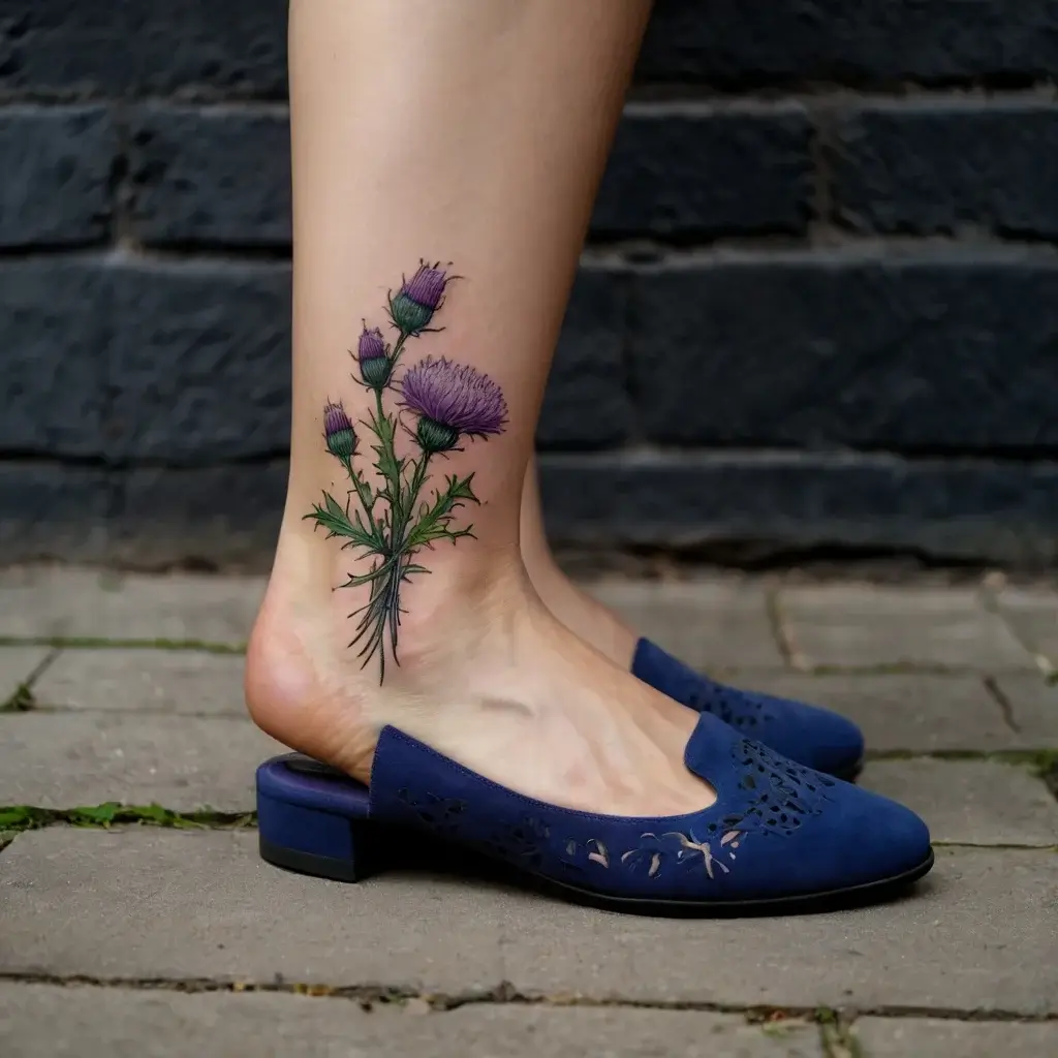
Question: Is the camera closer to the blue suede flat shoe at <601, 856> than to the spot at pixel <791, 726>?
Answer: yes

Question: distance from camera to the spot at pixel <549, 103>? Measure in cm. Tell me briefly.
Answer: Maybe 74.4 centimeters.

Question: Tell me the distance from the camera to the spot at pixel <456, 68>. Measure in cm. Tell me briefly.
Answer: Roughly 72.8 centimeters.

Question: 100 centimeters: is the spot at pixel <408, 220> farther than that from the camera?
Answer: no

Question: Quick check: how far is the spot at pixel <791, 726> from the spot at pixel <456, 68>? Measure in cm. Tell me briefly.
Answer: Around 34.2 centimeters, point to point.

